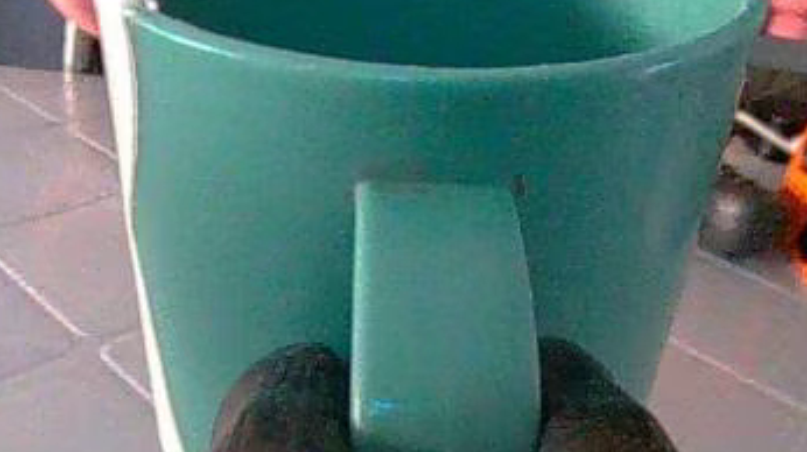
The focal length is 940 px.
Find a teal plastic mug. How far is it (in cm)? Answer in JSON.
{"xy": [425, 124], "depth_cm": 8.7}
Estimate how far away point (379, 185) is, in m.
0.090
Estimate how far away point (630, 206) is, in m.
0.100
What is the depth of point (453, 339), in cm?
7.5
